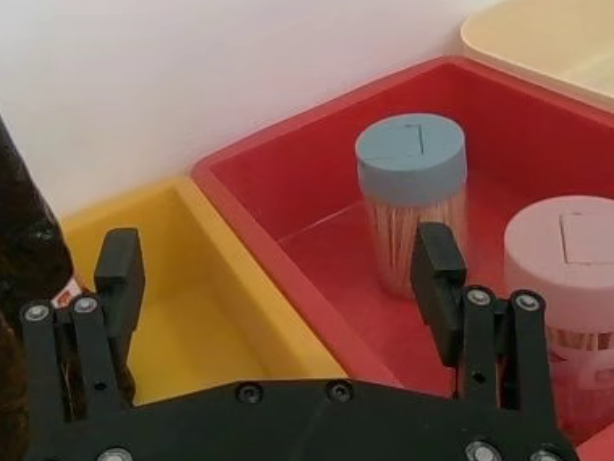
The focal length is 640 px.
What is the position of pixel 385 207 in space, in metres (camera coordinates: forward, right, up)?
(0.314, 0.038, 0.011)

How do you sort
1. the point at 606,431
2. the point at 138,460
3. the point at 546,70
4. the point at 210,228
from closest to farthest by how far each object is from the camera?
1. the point at 138,460
2. the point at 606,431
3. the point at 210,228
4. the point at 546,70

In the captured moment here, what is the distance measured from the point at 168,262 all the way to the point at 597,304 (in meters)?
0.227

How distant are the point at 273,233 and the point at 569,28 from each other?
27.9 cm

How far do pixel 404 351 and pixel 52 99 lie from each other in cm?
21.0

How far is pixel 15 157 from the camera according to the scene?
9.40 inches

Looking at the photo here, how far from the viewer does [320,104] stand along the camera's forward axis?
390 millimetres

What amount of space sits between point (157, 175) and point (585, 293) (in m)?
0.222

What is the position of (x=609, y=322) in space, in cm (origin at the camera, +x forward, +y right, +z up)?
(22.6, 10.3, -3.1)

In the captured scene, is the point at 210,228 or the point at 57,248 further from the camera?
the point at 210,228

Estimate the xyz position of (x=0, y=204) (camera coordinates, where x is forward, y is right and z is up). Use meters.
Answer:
(0.228, -0.114, 0.009)

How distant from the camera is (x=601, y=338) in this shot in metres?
0.232

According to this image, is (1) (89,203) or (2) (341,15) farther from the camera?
(2) (341,15)

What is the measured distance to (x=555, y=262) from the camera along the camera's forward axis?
0.229 metres

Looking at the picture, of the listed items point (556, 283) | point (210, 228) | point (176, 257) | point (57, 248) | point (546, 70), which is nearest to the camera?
point (556, 283)

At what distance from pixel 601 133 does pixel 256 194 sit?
187 millimetres

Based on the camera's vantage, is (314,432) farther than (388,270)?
No

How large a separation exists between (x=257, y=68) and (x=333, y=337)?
17.7 centimetres

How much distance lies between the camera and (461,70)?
0.405m

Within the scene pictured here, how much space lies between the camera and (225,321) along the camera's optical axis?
0.358 meters

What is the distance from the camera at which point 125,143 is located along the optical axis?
0.326m

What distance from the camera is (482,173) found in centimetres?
42.5

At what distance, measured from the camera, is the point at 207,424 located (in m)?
0.109
